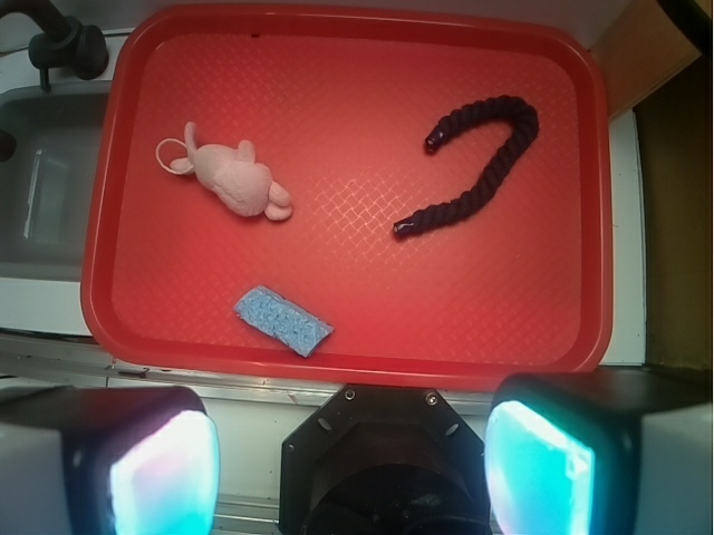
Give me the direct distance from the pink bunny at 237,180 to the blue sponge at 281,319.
Approx. 10.8cm
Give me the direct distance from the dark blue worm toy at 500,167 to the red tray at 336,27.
Approx. 18.6cm
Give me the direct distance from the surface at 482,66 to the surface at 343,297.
Approx. 23.5cm
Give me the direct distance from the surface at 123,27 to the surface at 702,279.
Approx. 53.7cm
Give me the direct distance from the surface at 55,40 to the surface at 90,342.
Approx. 26.2cm
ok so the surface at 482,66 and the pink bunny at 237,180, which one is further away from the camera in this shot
The surface at 482,66
